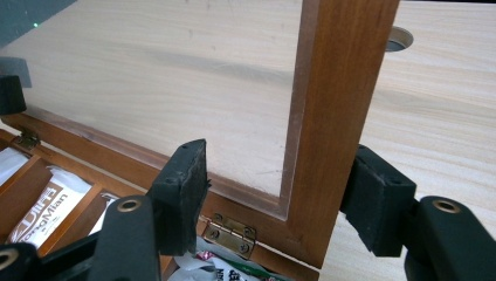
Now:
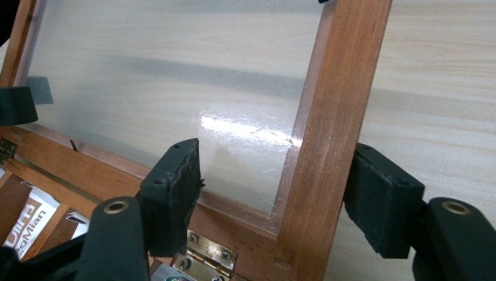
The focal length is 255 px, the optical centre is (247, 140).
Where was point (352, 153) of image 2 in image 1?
[353, 159]
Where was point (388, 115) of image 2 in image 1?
[371, 140]
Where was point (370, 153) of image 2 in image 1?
on the gripper
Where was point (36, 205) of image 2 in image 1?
[58, 189]
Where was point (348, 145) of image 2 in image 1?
[348, 149]
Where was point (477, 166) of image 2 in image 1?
[436, 184]
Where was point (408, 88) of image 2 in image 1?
[385, 123]
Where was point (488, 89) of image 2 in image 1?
[443, 128]
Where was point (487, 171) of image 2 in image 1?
[443, 188]
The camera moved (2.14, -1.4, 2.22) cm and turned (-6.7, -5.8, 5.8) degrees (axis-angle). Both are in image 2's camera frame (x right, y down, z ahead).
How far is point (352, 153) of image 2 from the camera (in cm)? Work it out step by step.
Match in image 1: (353, 159)
Lens distortion: small
Corrected for the turn = (353, 159) rotated by (6.7, 5.8, -5.8) degrees = (385, 117)
Shift in y = 117 - 153 = -36 px
Pixels from centre = 117 - 140 = -23 px
Depth = (focal length * move down - pixels from centre * move ahead) / shift = (255 * (-1.4) - (-23) * 2.22) / (-36) = (-357 - (-51.06)) / (-36) = -305.94 / (-36) = 8.5 cm
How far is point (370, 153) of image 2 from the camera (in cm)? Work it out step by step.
Match in image 1: it moves with the camera, so can't triangulate
Depth ≈ 8.3 cm
